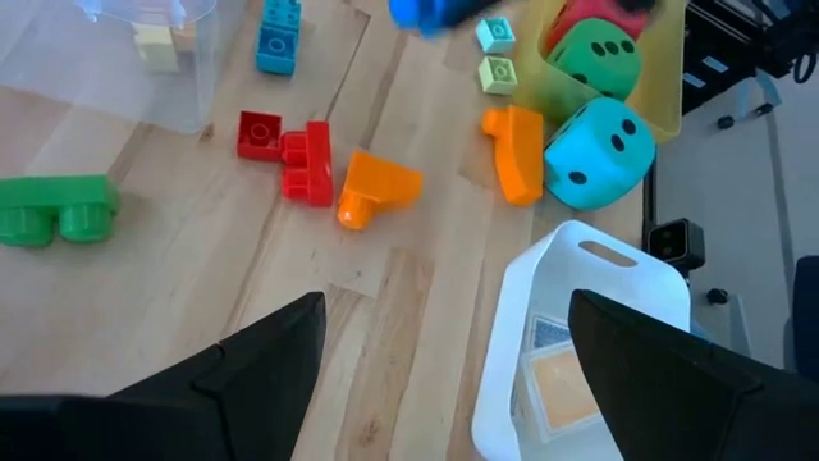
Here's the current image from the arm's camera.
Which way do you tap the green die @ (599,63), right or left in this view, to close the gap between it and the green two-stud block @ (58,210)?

Left

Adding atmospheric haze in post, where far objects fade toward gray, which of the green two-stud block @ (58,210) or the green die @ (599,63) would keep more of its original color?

The green two-stud block

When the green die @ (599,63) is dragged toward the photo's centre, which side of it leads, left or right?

Left

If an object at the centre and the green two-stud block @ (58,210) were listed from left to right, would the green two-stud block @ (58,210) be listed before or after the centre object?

Before

